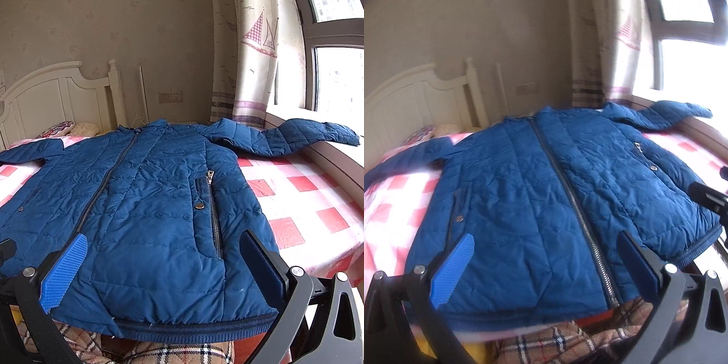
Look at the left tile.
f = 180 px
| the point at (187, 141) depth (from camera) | 448 mm |
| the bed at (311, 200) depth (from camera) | 274 mm |
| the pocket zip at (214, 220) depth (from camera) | 229 mm |
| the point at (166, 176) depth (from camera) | 322 mm |
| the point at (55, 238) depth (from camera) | 193 mm |
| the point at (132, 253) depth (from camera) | 173 mm |
